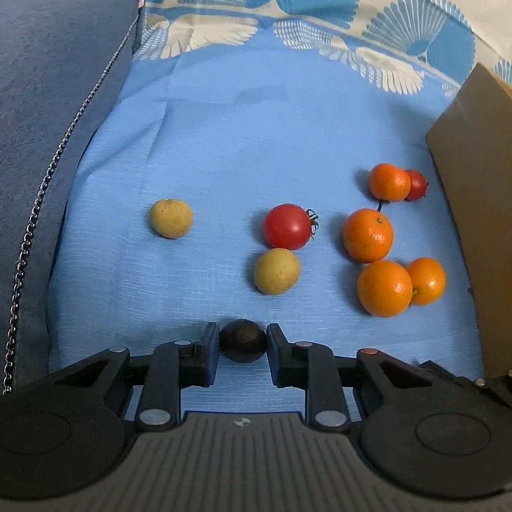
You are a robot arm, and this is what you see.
From the camera's view, does putting your hand on the right side of the red fruit at (x=419, y=184) and pushing move the red fruit at (x=419, y=184) toward the larger red tomato at (x=289, y=226)?
(A) no
(B) yes
B
Suppose the red fruit at (x=419, y=184) and the yellow-green fruit at (x=276, y=273) swapped spots. In the image, which side of the red fruit at (x=419, y=184) would the yellow-green fruit at (x=276, y=273) then be on: right or left?
(A) left
(B) right
B
When passing the orange fruit at (x=383, y=286) over to the larger red tomato at (x=289, y=226), does the object travel leftward in the photo?
(A) no
(B) yes
B
Does the orange fruit at (x=383, y=286) lie within pixel columns width / 2 to width?
(A) no
(B) yes
B
